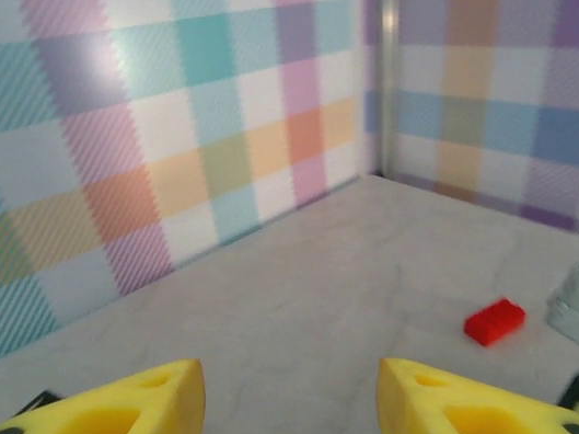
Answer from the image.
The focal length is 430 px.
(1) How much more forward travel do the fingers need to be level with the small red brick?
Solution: 0.302 m
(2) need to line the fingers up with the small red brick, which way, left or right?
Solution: Right
